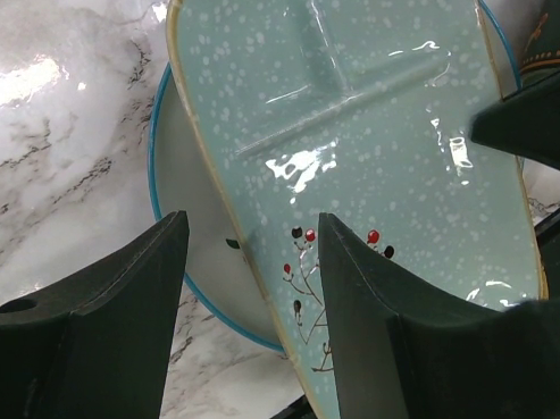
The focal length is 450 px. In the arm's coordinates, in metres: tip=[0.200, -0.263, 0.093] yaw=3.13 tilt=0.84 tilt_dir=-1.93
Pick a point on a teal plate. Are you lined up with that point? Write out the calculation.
Teal plate: at (334, 69)
Where the gripper would land if lowered straight down: (238, 216)
Offset right in the picture ≈ 0.047 m
Offset up in the picture ≈ 0.057 m
Picture right, in the arm's axes = (cos(yaw), sin(yaw)) = (cos(3.13), sin(3.13)) = (-1.000, 0.012)
Picture up, in the arm's axes = (-sin(yaw), cos(yaw)) = (-0.012, -1.000)
Move = offset right × picture right + offset up × picture up = 0.047 × (-1.000, 0.012) + 0.057 × (-0.012, -1.000) = (-0.048, -0.056) m
New position = tip + move = (0.200, -0.263) + (-0.048, -0.056) = (0.152, -0.319) m
Distance to move = √((-0.048)² + (-0.056)²) = 0.074 m
Lined up (within 0.02 m)? 0.074 ≥ 0.02, so no
